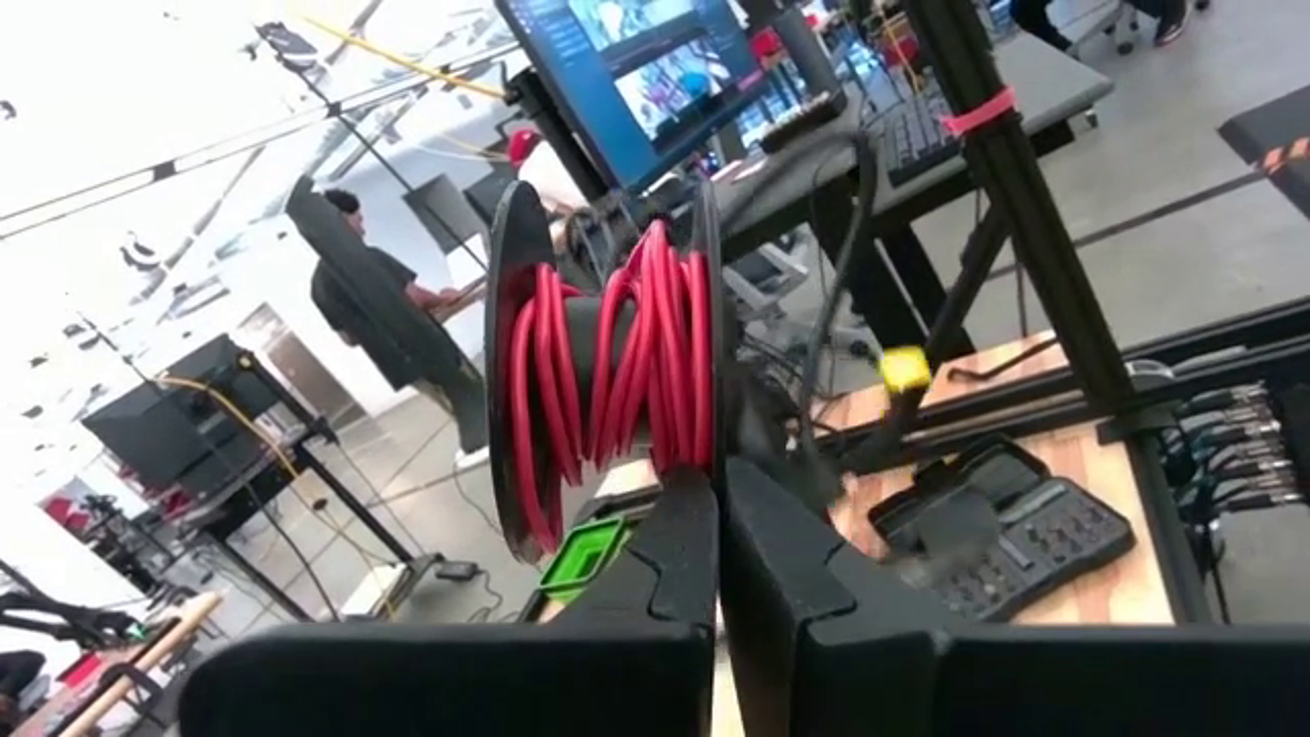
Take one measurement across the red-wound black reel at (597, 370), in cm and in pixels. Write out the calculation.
Physical size ≈ 3.7 cm
Edges: (488, 373), (720, 367)
Apparent size = √((720 - 488)² + (373 - 367)²) = 232 px
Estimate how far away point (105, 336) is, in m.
3.31
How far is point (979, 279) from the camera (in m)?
0.60
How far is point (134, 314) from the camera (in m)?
3.44
